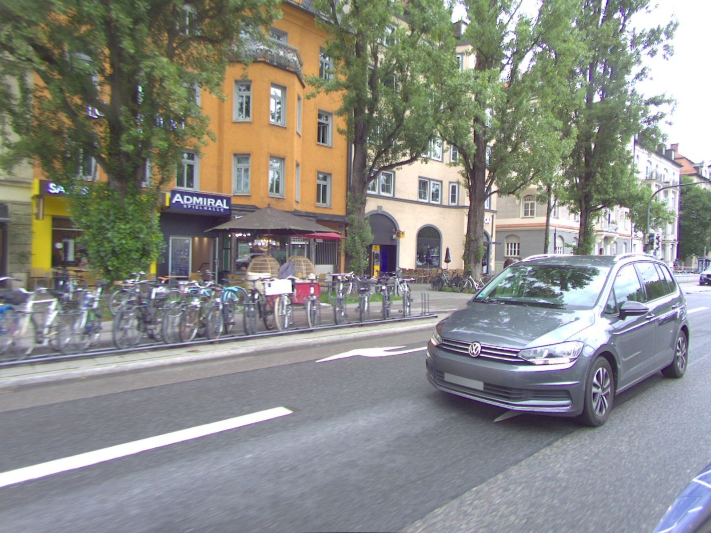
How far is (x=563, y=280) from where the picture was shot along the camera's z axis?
20.3 feet

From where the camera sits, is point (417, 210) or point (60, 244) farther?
point (417, 210)

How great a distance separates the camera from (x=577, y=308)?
14.7ft

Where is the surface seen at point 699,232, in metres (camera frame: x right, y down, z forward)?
(53.90, -5.18, 69.50)

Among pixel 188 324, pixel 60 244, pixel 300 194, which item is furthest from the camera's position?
pixel 300 194

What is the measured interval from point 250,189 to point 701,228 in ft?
247

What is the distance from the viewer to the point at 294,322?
391 inches

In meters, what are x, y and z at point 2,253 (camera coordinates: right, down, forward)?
(-12.56, -0.43, 15.62)

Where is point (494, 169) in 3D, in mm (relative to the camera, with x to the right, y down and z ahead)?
(6452, -4358, 20510)

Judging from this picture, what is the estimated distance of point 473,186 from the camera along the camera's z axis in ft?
71.5

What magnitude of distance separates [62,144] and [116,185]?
1.42 meters

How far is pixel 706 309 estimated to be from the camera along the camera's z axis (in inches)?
579

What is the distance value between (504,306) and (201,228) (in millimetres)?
17527

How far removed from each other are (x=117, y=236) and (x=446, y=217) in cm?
2422

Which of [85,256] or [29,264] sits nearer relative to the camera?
[85,256]

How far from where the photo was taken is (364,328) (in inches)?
368

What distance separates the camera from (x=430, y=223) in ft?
99.9

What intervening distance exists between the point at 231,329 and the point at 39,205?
35.4ft

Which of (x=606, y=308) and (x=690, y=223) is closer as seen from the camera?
(x=606, y=308)

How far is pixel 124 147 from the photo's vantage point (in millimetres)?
9586

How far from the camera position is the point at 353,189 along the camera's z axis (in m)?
16.5

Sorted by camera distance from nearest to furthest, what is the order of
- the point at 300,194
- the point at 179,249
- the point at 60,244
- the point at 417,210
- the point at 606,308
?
the point at 606,308
the point at 60,244
the point at 179,249
the point at 300,194
the point at 417,210

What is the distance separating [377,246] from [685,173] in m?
69.9
